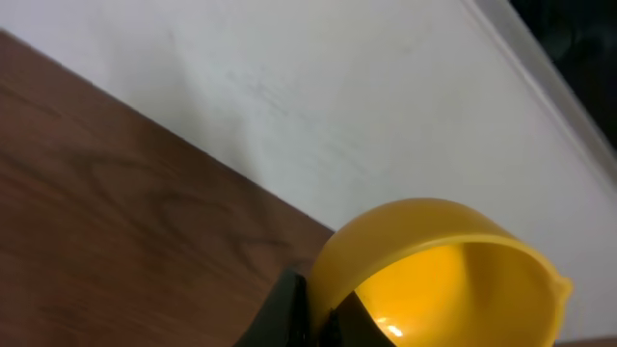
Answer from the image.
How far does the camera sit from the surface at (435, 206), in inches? It's about 3.2 inches away.
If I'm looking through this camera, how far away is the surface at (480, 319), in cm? 9.7 centimeters or so.
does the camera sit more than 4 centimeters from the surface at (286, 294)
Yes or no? yes
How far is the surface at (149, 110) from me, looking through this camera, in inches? It's roughly 16.0 inches from the lens.
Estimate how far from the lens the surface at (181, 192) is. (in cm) 40.3 centimeters from the camera.
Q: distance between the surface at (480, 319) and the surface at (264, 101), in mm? About 324 millimeters, straight-line.
